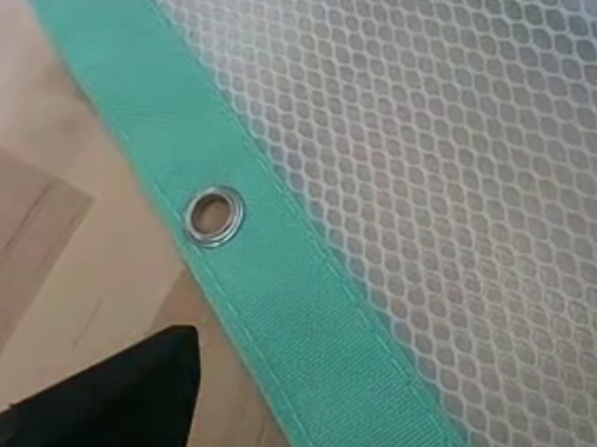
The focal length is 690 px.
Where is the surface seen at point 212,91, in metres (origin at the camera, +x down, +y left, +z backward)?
(-0.032, 0.021, -0.170)

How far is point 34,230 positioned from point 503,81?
0.119m

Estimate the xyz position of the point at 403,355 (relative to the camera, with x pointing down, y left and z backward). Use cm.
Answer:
(2.6, -2.1, -13.3)

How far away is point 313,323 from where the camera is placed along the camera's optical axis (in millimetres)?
140

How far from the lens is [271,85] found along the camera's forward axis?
16.6 centimetres

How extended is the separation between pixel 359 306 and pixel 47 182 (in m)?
0.091

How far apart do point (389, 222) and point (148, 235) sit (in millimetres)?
59

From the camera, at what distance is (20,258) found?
0.573 ft

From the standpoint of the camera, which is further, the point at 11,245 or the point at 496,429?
the point at 11,245

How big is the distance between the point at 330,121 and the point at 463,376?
65 millimetres

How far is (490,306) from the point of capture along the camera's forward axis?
0.131m

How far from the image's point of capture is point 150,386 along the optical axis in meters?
0.088

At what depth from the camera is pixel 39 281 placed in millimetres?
171

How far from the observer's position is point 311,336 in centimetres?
13.9

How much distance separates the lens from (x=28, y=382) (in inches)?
6.34

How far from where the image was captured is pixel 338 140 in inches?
6.08

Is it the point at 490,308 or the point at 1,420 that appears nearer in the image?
the point at 1,420

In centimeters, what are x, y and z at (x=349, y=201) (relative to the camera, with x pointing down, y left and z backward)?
(-0.5, -1.1, -14.8)

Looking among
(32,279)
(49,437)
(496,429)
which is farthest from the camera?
(32,279)

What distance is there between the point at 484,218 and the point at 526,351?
1.11 inches

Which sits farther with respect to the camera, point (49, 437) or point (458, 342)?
point (458, 342)

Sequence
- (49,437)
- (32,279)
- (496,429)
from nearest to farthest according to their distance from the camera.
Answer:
(49,437) → (496,429) → (32,279)
